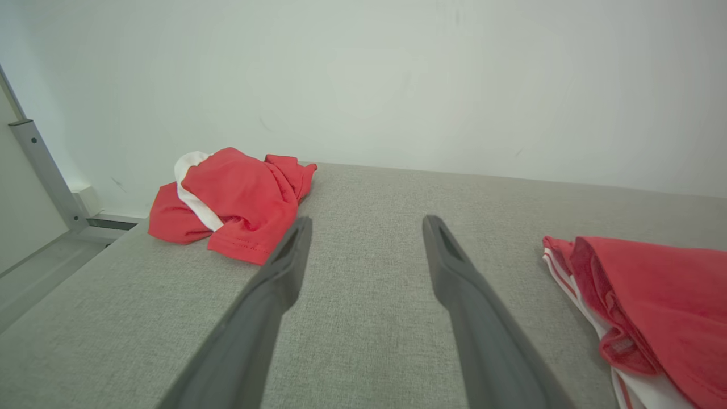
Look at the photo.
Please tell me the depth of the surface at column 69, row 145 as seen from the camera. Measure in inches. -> 27.9 inches
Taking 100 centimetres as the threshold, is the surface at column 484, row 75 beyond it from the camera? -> no
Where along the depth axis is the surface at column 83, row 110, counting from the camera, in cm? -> 65.7 centimetres
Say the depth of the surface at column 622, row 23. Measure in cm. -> 47.6 centimetres
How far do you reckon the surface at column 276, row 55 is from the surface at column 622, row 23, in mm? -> 665 millimetres
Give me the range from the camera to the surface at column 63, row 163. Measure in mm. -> 735 millimetres
